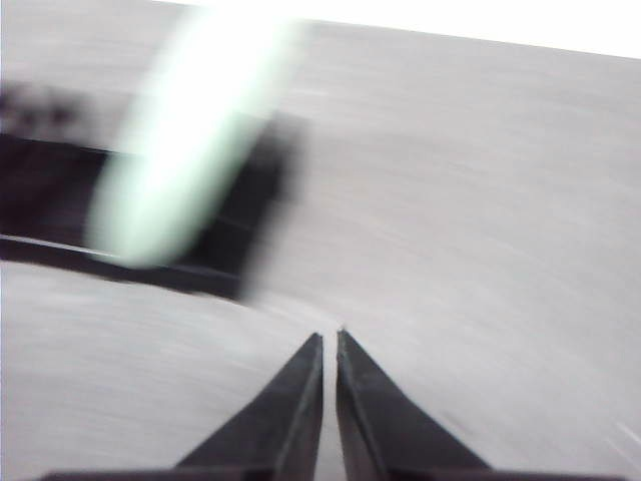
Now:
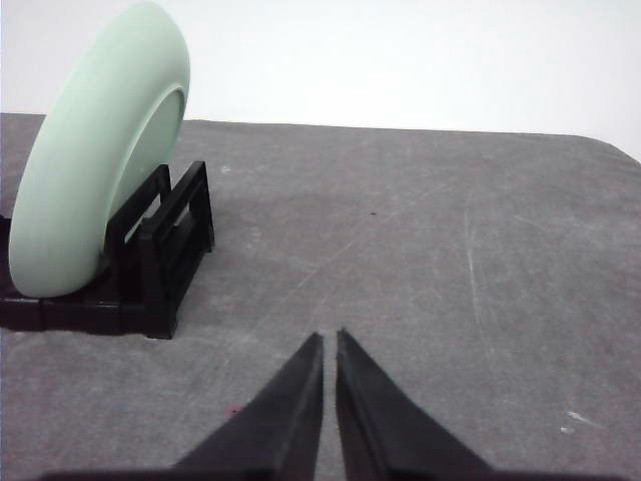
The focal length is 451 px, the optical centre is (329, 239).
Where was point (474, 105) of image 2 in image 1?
[595, 22]
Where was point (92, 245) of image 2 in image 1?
[182, 227]
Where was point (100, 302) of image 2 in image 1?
[186, 267]
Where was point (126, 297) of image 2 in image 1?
[210, 263]
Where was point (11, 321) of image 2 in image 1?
[102, 271]
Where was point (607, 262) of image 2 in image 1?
out of view
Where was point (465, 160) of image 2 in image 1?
[573, 97]
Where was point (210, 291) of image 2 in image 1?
[288, 252]
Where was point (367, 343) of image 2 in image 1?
[443, 336]
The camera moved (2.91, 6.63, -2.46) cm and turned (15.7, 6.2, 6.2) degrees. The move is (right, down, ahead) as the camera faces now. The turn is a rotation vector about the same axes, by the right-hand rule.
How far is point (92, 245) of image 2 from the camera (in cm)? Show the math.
Same point in image 1: (182, 227)
Lens distortion: small
Without the rotation = (182, 227) rotated by (-15.7, -6.2, -6.2) degrees = (126, 375)
Shift in y = 375 − 245 = 130 px
Pixels from centre = 375 − 239 = 136 px
Depth = (focal length × move down − pixels from centre × move ahead) ÷ shift = (451 × 6.63 − 136 × (-2.46)) ÷ 130 = (2990.13 − (-334.56)) ÷ 130 = 3324.69 ÷ 130 = 25.6 cm
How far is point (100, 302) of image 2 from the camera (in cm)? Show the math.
Same point in image 1: (186, 267)
Lens distortion: small
Without the rotation = (186, 267) rotated by (-15.7, -6.2, -6.2) degrees = (130, 421)
Shift in y = 421 − 302 = 119 px
Pixels from centre = 421 − 239 = 182 px
Depth = (focal length × move down − pixels from centre × move ahead) ÷ shift = (451 × 6.63 − 182 × (-2.46)) ÷ 119 = (2990.13 − (-447.72)) ÷ 119 = 3437.85 ÷ 119 = 28.9 cm
